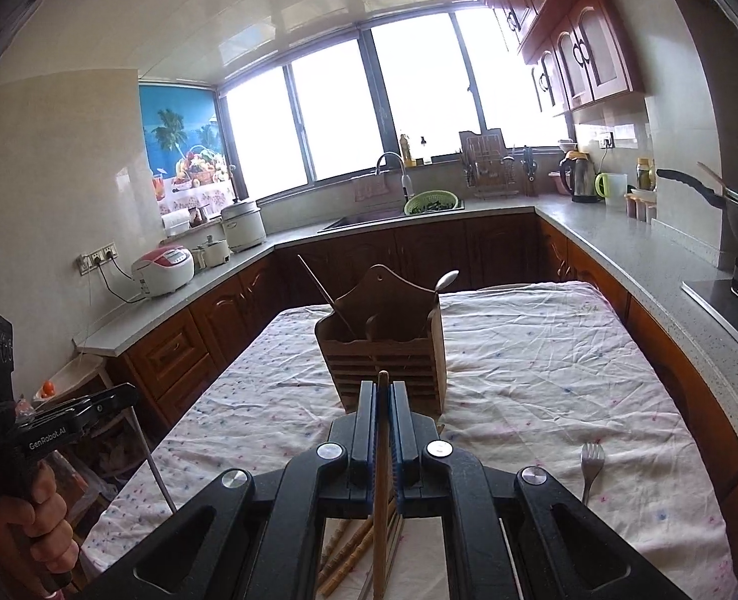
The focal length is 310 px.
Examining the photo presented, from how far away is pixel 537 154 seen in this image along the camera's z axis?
1.533 metres

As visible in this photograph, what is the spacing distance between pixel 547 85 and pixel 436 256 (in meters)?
1.194

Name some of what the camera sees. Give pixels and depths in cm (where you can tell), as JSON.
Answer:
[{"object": "metal fork", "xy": [591, 468], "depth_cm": 22.0}, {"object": "wooden chopstick", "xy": [383, 493]}, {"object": "wooden utensil holder", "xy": [390, 362], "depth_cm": 36.3}]

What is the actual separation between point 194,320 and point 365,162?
64.33 inches

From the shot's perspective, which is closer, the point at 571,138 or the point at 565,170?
the point at 565,170

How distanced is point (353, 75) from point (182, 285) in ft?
6.107

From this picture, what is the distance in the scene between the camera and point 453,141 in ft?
6.180

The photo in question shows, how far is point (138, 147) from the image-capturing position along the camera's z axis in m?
1.315

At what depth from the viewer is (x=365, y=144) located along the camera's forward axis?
2.084 m

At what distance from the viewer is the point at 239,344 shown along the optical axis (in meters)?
1.425

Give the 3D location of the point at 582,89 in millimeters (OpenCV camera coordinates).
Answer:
(878, -896, 829)

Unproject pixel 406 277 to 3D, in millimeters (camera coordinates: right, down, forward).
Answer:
(196, -119, 1601)

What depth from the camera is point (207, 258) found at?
153.8cm

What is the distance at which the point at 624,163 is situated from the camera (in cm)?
102.9

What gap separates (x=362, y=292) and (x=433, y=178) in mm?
1673

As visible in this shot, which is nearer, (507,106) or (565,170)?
(565,170)

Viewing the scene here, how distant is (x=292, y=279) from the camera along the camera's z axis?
1.794m
